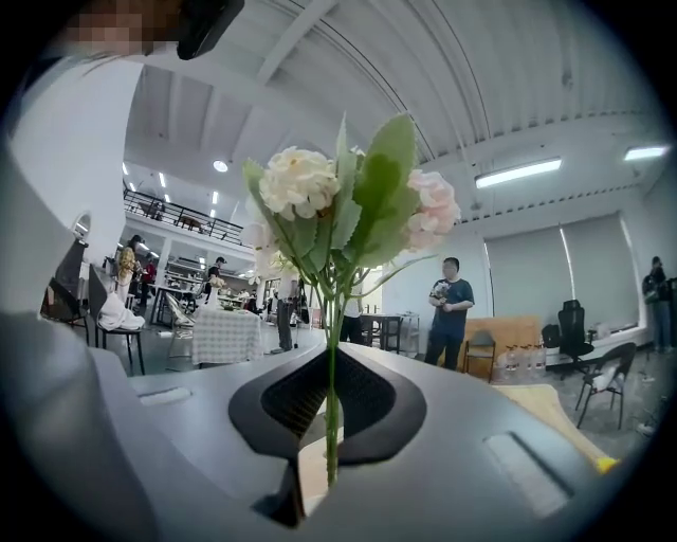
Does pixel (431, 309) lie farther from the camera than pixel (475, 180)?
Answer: yes
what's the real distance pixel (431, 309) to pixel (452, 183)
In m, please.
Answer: roughly 2.45 m
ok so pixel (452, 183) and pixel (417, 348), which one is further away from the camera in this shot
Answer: pixel (417, 348)
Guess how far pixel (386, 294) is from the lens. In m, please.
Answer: roughly 3.84 m
